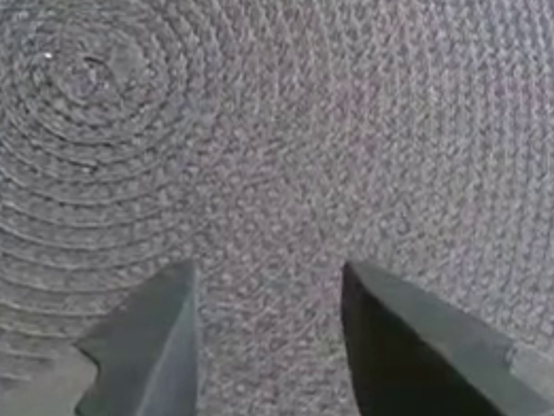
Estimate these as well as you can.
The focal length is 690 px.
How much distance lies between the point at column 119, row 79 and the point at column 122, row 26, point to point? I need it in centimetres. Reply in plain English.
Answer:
The 3D distance between the point at column 119, row 79 and the point at column 122, row 26 comes to 1.4 centimetres.
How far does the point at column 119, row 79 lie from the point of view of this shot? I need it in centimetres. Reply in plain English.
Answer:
The point at column 119, row 79 has a depth from the camera of 17.7 centimetres.
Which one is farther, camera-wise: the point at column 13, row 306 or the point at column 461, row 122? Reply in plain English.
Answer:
Between the point at column 13, row 306 and the point at column 461, row 122, the one lying at greater depth is the point at column 461, row 122.
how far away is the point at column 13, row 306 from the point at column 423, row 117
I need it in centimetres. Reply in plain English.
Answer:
From the point at column 423, row 117 to the point at column 13, row 306 it is 12.5 centimetres.
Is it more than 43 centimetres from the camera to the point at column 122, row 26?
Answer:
no
